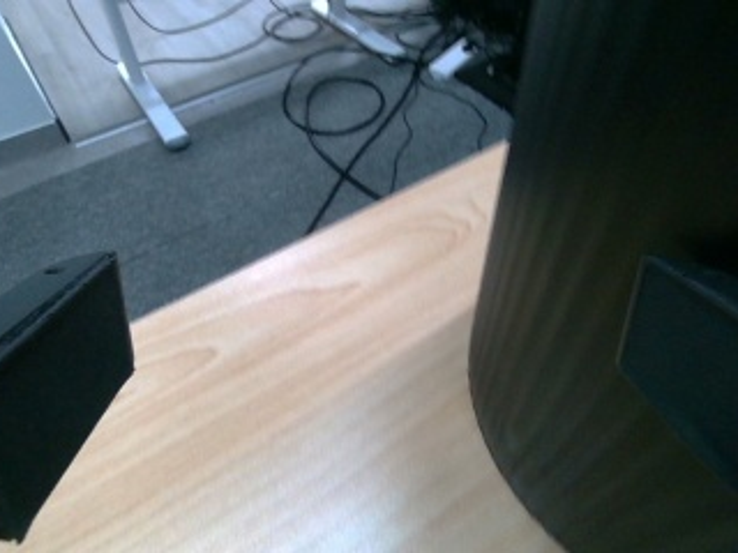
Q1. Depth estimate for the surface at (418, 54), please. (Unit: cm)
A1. 165.5

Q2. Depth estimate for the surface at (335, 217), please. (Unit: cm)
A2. 119.1

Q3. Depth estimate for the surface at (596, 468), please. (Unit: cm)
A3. 16.3

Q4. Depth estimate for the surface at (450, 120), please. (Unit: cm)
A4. 143.2

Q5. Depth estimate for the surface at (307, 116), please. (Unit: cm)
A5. 145.0

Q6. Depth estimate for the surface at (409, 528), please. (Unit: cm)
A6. 20.4

